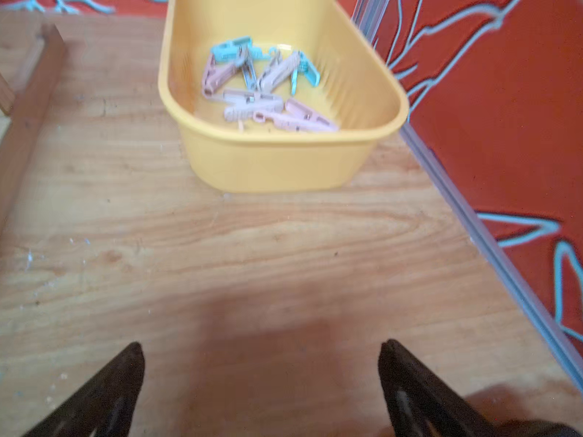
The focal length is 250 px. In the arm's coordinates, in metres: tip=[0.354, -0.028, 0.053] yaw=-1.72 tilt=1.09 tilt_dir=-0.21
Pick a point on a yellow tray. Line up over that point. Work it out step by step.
Yellow tray: at (265, 159)
Where the gripper would land: (255, 367)
Error right in the picture ≈ 0.000 m
Error up in the picture ≈ 0.103 m
Picture right, in the arm's axes = (cos(yaw), sin(yaw)) = (cos(-1.72), sin(-1.72)) = (-0.149, -0.989)
Picture up, in the arm's axes = (-sin(yaw), cos(yaw)) = (0.989, -0.149)
Move = error right × picture right + error up × picture up = 0.000 × (-0.149, -0.989) + 0.103 × (0.989, -0.149) = (0.102, -0.015) m
Target = tip + move = (0.354, -0.028) + (0.102, -0.015) = (0.456, -0.043) m
Distance to move = √(0.102² + (-0.015)²) = 0.103 m
Lined up to begin with (within 0.02 m)? 0.103 ≥ 0.02, so no
